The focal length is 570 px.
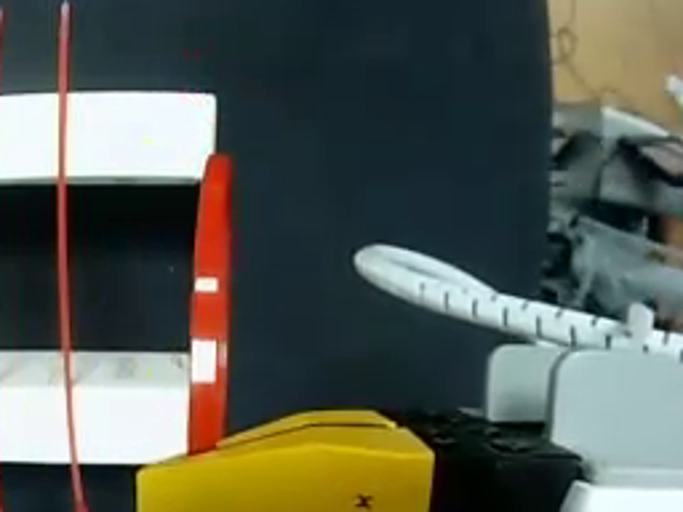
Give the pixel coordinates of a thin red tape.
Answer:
[206, 292]

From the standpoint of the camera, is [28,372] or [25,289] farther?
[25,289]

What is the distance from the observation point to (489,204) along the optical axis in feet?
1.99

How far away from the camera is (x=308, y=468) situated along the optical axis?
0.07 metres

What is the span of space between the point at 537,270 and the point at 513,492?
1.990ft

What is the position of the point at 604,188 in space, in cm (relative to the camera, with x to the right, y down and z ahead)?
(63.2, -18.7, 125.0)

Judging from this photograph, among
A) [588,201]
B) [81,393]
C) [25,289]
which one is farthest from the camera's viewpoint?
[588,201]

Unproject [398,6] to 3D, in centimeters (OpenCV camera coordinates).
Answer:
(7.1, -26.3, 55.5)

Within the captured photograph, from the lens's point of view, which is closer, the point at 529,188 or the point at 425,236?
the point at 425,236

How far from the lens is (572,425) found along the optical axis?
78 mm

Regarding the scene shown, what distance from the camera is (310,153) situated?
533mm

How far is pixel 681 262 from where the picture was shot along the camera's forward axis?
1.25m

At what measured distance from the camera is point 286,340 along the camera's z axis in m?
0.54

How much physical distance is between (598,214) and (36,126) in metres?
1.29

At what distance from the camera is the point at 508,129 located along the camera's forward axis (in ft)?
2.00

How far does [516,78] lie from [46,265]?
532mm

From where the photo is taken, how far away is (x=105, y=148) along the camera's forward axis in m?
0.36

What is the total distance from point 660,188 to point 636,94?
1.879 feet
